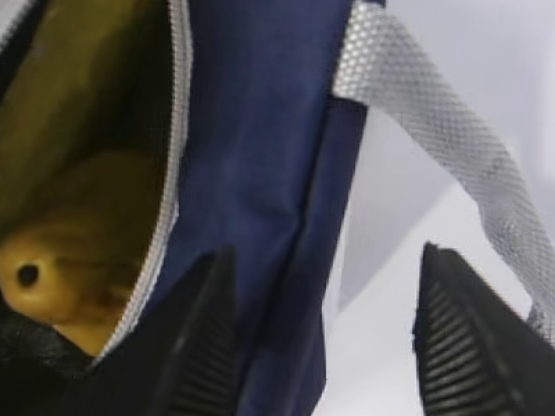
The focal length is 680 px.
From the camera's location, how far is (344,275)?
31.5 centimetres

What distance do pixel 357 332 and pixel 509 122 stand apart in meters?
0.12

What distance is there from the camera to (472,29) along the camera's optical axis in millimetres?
314

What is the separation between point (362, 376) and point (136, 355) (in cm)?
23.5

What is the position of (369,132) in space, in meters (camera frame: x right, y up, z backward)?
(0.044, 0.036, -0.319)

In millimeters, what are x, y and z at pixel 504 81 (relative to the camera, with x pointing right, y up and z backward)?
(106, 59, -307)

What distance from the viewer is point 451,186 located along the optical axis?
0.30 m

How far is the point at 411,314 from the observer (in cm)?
30.6

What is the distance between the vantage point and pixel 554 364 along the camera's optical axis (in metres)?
0.08

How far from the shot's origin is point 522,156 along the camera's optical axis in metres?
0.30

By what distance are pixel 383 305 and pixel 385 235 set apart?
0.03 metres

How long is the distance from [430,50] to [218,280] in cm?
24.3

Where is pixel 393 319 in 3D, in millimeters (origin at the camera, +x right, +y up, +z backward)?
(52, -50, -308)

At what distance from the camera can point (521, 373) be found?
0.261 feet

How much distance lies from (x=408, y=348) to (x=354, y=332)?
2.5 cm

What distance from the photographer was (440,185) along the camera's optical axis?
30.6cm

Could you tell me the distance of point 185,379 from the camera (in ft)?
0.29
